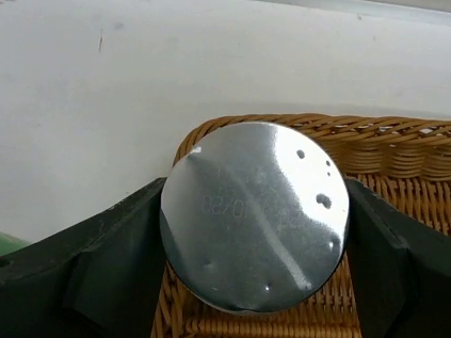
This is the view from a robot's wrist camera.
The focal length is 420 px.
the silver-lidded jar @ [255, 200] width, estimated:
5.0 centimetres.
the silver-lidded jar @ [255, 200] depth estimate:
11.1 centimetres.
